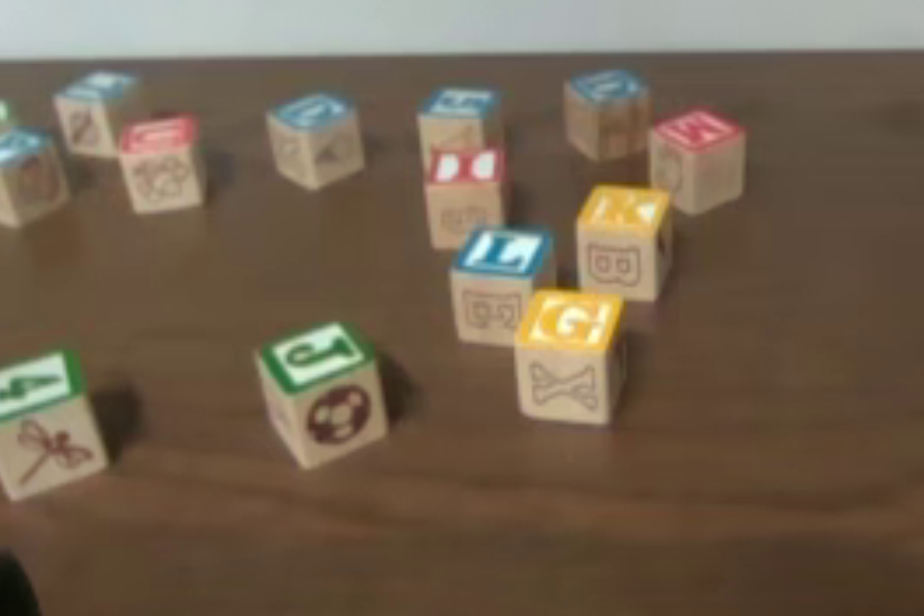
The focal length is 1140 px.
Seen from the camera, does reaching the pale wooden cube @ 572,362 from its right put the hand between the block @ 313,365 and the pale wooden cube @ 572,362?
No
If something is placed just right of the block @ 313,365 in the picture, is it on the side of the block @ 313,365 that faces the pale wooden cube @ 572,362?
Yes
